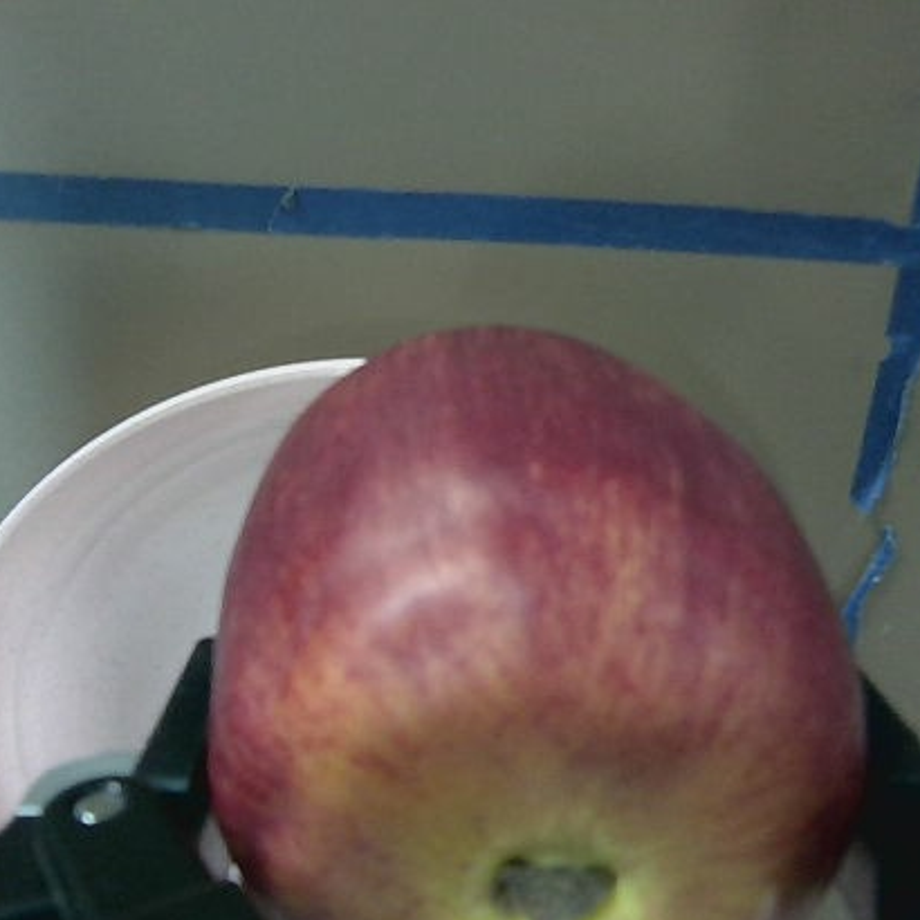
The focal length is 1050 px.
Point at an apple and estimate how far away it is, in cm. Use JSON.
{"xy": [535, 719], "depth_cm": 9.0}
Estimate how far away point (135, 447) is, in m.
0.210
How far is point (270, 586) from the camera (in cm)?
10.3
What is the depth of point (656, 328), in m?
0.231
